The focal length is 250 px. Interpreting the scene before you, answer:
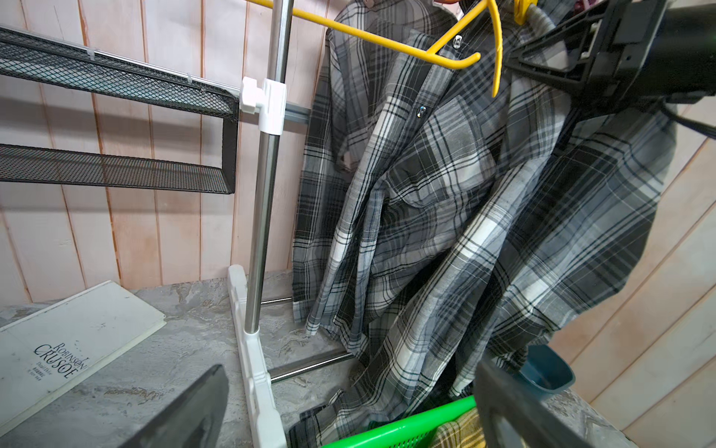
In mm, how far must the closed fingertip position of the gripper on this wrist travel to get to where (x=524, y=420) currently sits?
55

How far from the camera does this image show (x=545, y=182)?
304 mm

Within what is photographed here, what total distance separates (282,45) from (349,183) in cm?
26.1

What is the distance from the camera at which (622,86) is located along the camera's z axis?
0.659 ft

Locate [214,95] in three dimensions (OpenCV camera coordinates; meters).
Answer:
(-0.177, -0.162, 0.323)

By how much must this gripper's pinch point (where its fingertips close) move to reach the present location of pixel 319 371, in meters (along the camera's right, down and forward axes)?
(-0.059, 0.188, 0.355)

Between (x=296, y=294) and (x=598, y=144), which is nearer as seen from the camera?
(x=598, y=144)

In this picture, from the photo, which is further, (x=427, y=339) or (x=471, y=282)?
(x=427, y=339)

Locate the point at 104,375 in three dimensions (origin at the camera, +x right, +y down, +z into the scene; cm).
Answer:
(-35.9, 19.7, 36.2)

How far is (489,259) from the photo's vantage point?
0.281 meters

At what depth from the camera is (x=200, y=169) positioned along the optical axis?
420 mm

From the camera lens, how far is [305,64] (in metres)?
0.495

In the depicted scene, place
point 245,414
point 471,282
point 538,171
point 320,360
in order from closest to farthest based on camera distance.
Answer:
point 538,171 → point 471,282 → point 245,414 → point 320,360

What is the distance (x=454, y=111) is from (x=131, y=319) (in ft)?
1.898

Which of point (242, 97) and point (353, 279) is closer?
point (242, 97)

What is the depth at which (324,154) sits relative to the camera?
1.482 feet

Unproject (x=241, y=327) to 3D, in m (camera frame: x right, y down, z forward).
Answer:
(-0.194, 0.161, 0.442)

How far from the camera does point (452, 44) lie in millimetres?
289

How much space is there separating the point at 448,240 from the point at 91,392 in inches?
20.23

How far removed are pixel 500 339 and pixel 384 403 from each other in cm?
18.5

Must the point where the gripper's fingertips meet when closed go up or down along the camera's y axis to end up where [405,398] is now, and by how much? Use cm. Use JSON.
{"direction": "down", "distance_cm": 15.6}

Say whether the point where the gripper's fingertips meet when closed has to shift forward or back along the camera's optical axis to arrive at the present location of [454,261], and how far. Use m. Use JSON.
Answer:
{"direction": "forward", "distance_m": 0.186}

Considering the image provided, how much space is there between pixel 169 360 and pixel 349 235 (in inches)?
13.57

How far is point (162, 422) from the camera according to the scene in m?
0.066

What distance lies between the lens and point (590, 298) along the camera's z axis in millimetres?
296

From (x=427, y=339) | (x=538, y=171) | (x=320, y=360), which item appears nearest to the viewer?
(x=538, y=171)

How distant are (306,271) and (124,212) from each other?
340 mm
